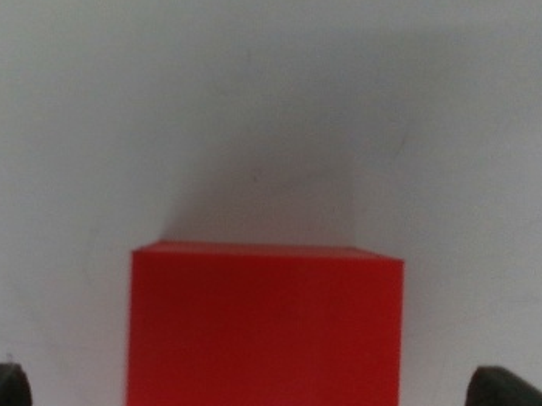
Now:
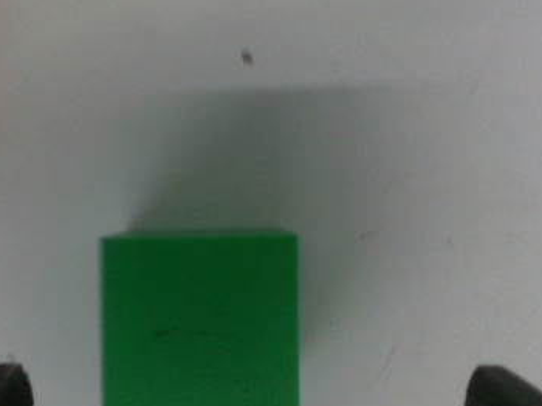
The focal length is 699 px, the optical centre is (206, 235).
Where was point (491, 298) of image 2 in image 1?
out of view
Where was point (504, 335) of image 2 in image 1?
out of view
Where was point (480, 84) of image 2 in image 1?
out of view
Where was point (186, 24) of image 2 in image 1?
out of view
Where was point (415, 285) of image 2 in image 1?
out of view
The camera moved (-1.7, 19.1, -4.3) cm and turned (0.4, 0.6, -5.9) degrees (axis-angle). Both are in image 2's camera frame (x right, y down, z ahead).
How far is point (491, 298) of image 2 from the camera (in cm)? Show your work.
In image 1: out of view, so can't triangulate
Depth by eye ≈ 22.8 cm
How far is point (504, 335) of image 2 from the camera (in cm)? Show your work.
In image 1: out of view, so can't triangulate
Depth by eye ≈ 22.9 cm
